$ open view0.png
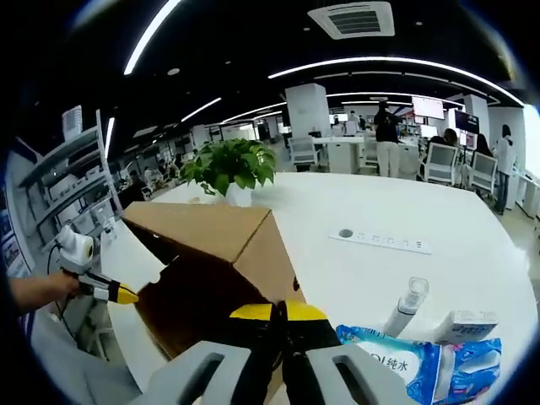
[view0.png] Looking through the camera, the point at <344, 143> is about 2.75m away.
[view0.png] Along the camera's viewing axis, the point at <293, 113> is 4.89m out.
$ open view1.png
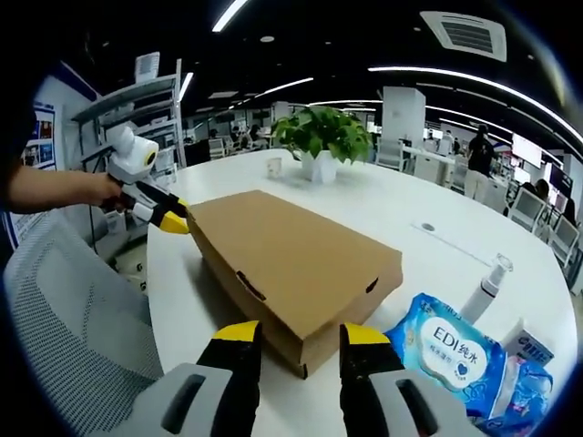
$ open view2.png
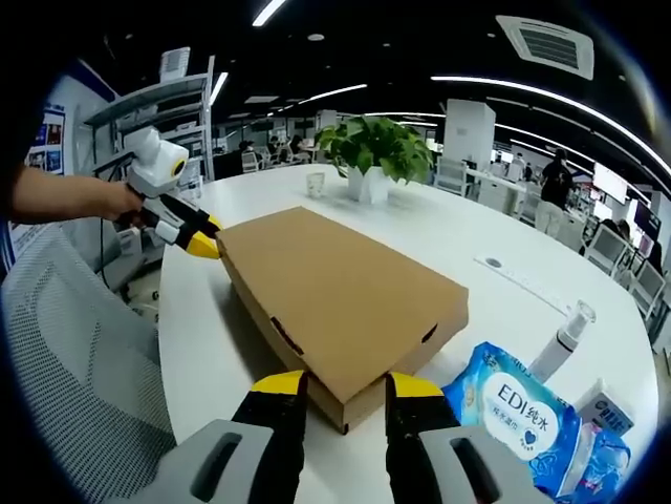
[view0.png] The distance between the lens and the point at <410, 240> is 0.38m.
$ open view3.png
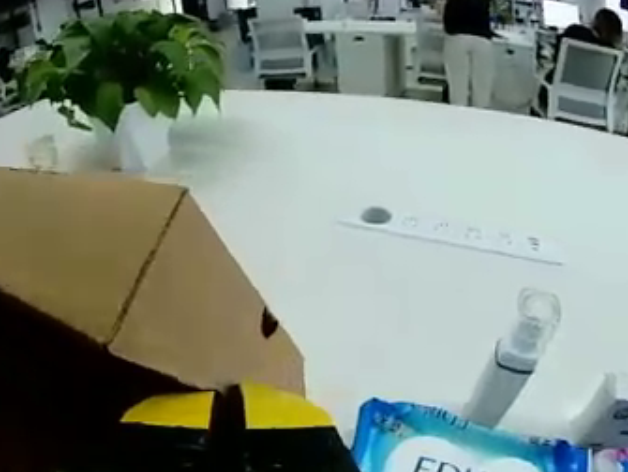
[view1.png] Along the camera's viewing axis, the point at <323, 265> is 0.15m out.
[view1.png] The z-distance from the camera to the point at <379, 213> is 0.49m.
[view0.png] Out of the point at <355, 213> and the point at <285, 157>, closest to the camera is the point at <355, 213>.
